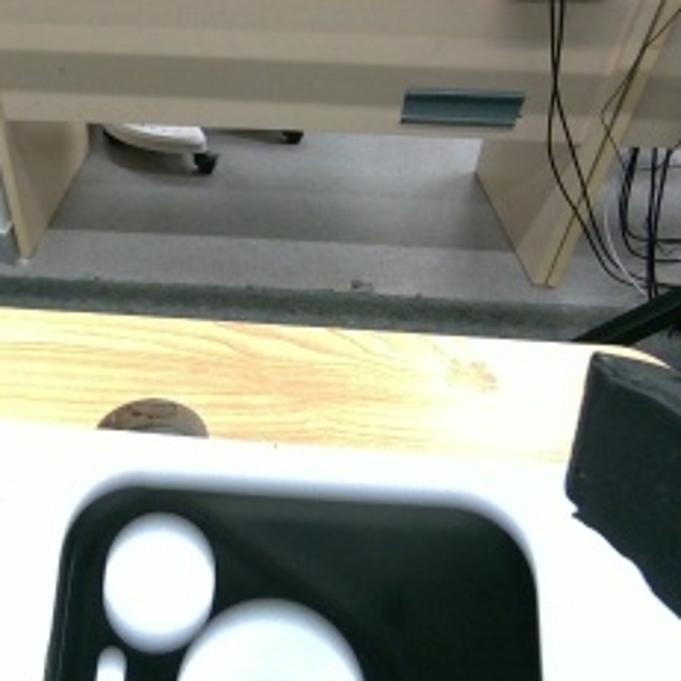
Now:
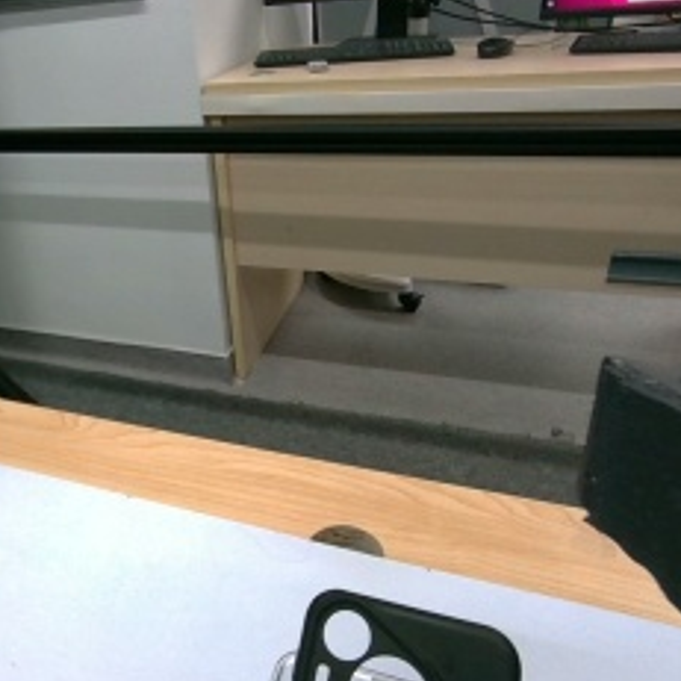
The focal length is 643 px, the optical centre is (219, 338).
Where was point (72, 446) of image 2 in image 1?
out of view
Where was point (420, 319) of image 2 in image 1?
[216, 181]
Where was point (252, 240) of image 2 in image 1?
[18, 87]
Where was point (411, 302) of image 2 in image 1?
[206, 163]
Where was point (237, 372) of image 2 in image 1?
[20, 251]
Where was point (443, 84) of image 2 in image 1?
out of view
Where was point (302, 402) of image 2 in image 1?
[98, 278]
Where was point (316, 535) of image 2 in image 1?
[107, 419]
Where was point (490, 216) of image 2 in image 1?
[287, 51]
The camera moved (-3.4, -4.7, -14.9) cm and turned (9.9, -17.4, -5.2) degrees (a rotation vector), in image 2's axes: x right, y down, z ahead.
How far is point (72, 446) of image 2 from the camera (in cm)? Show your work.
In image 1: out of view, so can't triangulate
Estimated depth ≈ 53.3 cm
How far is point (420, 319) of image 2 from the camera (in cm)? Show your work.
In image 1: (216, 181)
Lens distortion: small
Corrected for the turn = (216, 181) rotated by (-9.9, 17.4, 5.2) degrees = (425, 300)
Disparity in y = 300 - 319 = -19 px
Pixels from centre = 300 - 338 = -38 px
Depth = (focal length · move down - pixels from centre · move ahead) / disparity = (643 · (-4.7) - (-38) · (-14.9)) / (-19) = (-3022.1 - 566.2) / (-19) = -3588.3 / (-19) = 188.9 cm
